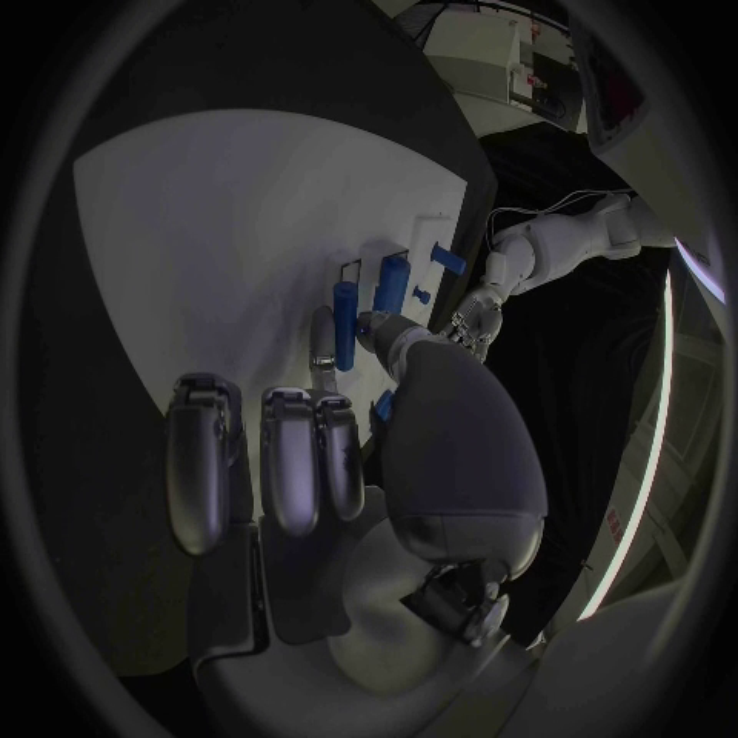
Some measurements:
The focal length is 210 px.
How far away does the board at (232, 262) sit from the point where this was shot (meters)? About 0.081 m
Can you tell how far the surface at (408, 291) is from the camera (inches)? About 9.5 in
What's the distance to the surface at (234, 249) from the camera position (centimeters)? About 7.9 cm
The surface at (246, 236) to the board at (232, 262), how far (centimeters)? About 1.2 cm
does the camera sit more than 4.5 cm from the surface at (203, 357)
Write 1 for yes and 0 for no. 1
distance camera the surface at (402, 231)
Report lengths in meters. About 0.184 m
